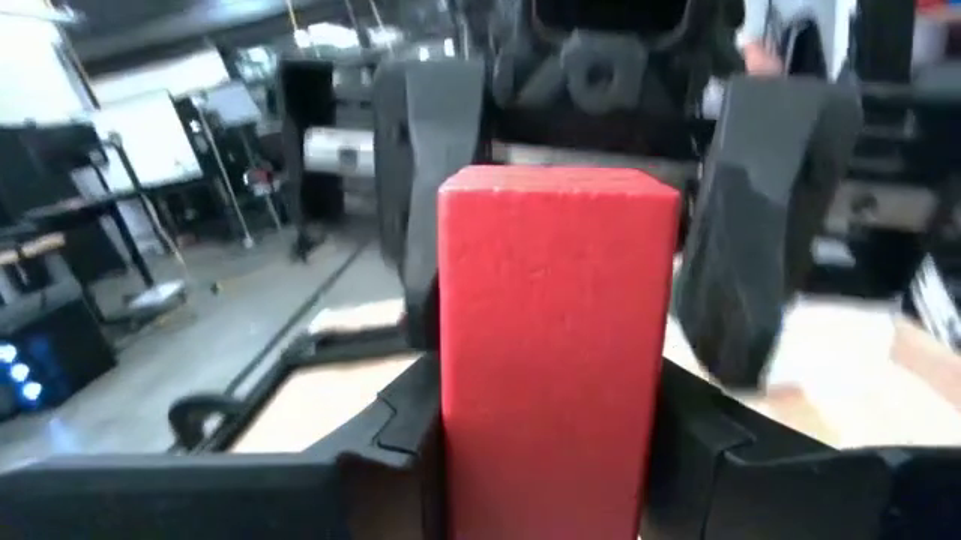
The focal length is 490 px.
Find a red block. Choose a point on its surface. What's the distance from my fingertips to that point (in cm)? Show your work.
Where the fingertips would meet: at (530, 359), depth ≈ 11.0 cm
Red block: at (556, 234), depth ≈ 6.1 cm
Ahead = object depth − fingertip depth = 6.1 − 11.0 = -4.9 cm
Right of the fingertips ≈ -0.1 cm
Down from the fingertips ≈ -2.4 cm
Distance = √(ahead² + right² + down²) = √((-4.9)² + (-0.1)² + (-2.4)²) = 5.5 cm
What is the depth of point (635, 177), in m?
0.073
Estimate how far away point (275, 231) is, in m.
4.910
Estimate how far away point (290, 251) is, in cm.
462.9
